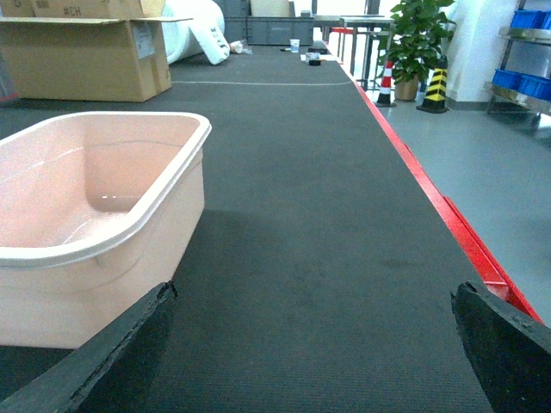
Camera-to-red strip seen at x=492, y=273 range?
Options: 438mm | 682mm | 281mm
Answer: 438mm
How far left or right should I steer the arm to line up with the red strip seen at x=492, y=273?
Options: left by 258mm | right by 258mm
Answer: right by 258mm
